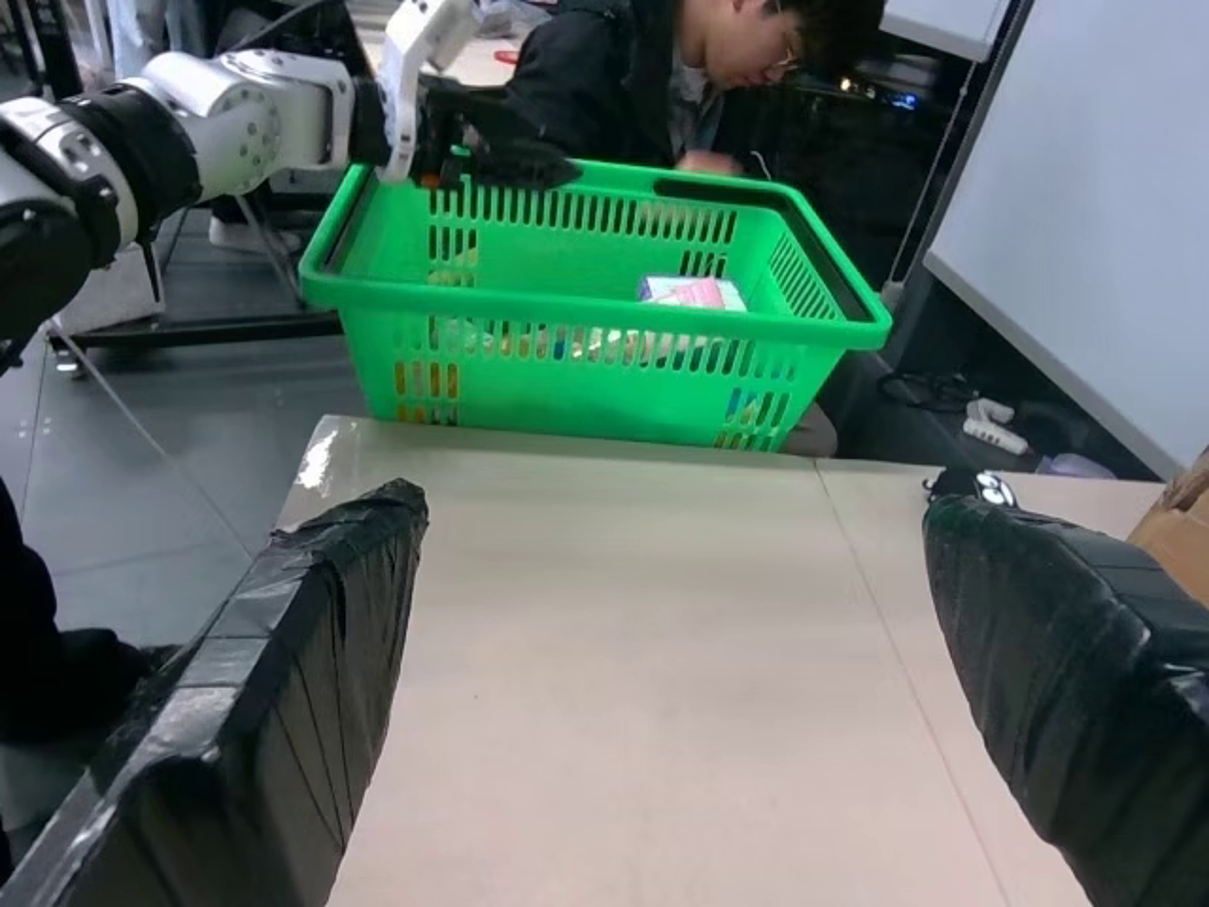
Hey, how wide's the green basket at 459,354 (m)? around 0.398 metres
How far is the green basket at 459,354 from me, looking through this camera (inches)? around 21.2 inches
